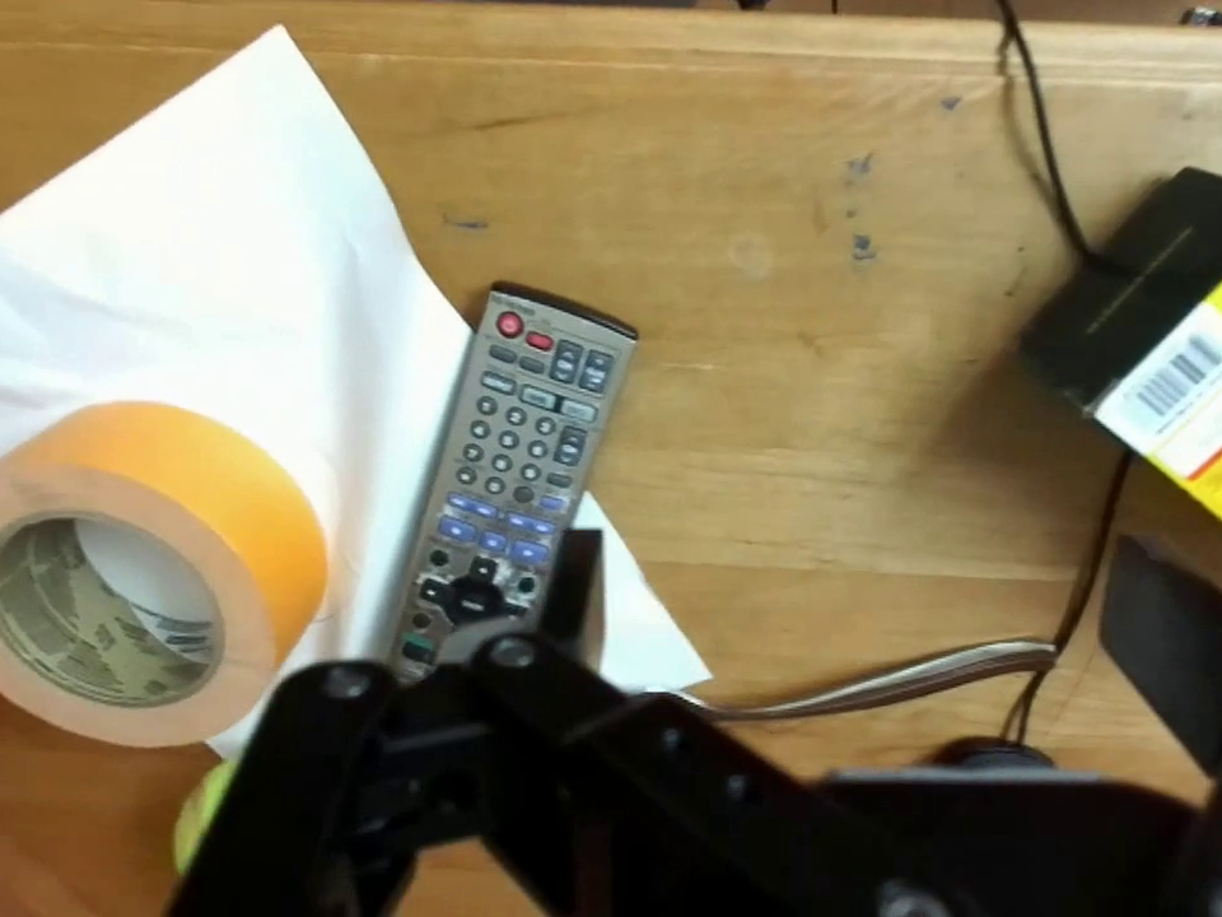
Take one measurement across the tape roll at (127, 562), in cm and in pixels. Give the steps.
Actual span ~ 12.2 cm
Opposite edges: (30, 711), (217, 423)
Span in the image = sqrt((217 - 30)**2 + (711 - 423)**2) = 343 px
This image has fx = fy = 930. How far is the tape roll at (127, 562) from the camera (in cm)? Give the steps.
Distance = focal length * actual span / span in the image = 930 * 12.2 / 343 = 33.1 cm
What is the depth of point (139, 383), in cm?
33.0
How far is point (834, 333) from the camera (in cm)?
31.9
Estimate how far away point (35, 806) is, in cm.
42.1
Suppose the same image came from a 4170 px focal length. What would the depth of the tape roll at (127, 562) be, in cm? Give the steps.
Distance = focal length * actual span / span in the image = 4170 * 12.2 / 343 = 148.3 cm
